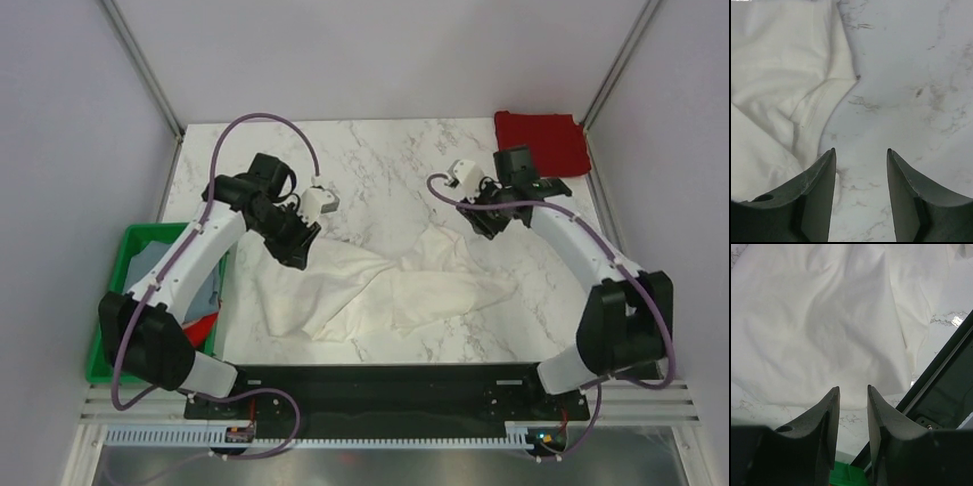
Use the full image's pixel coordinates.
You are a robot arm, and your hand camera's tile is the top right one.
The gripper needs to line up with the cloth at [752, 75]; what side-to-side move does that take in millimeters?

116 mm left or so.

Guess how far the cloth at [752, 75] is from the lens. In millimeters, please.

It's about 233 mm away.

